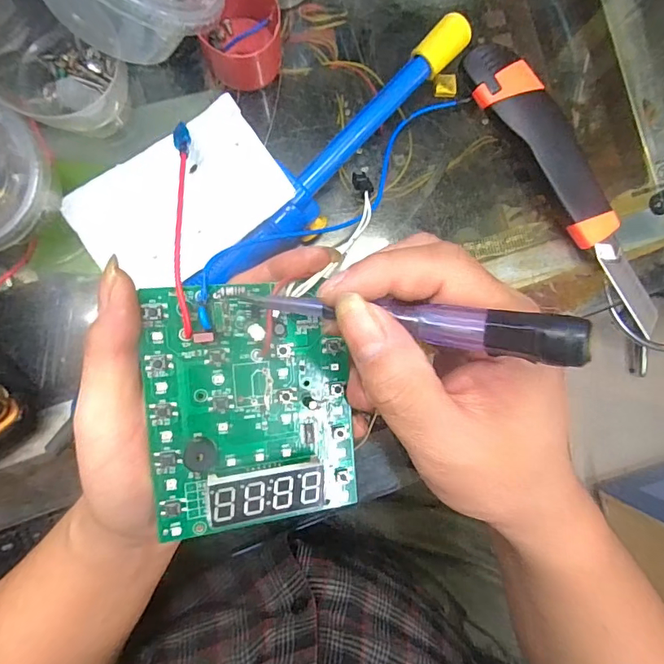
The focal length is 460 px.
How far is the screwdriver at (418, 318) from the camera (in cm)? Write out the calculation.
Edges: (240, 298), (590, 334)
True size parallel to the image plane: about 13.2 cm
Size in the image = sqrt((590 - 240)^2 + (334 - 298)^2) = 352 px
Depth = focal length * true size / size in the image = 460 * 13.2 / 352 = 17.2 cm
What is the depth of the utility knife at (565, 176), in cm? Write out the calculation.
Edges: (470, 50), (657, 317)
True size parallel to the image plane: about 21.4 cm
Size in the image = sqrt((657 - 470)^2 + (317 - 50)^2) = 326 px
Depth = focal length * true size / size in the image = 460 * 21.4 / 326 = 30.2 cm
